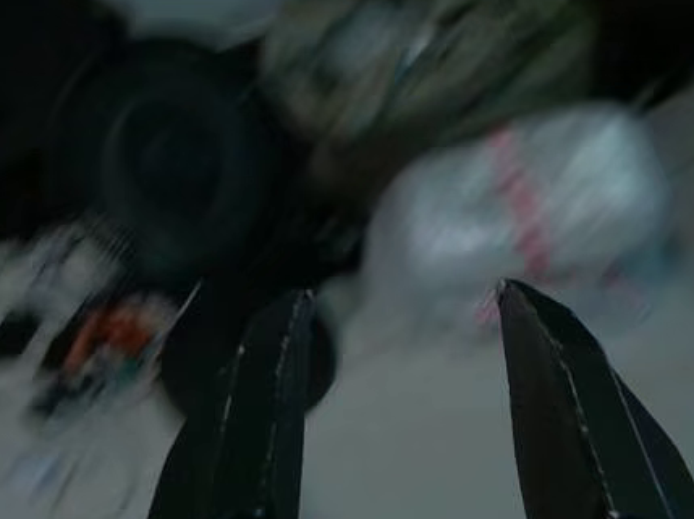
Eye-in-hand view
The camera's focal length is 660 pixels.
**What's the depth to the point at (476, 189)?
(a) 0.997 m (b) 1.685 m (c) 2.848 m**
(a)

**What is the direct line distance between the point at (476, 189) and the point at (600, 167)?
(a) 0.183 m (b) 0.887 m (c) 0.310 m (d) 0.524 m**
(a)

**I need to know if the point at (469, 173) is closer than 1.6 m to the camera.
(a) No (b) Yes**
(b)

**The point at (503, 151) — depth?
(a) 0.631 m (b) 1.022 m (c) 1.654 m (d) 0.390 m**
(b)

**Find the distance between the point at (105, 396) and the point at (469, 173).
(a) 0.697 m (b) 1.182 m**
(a)

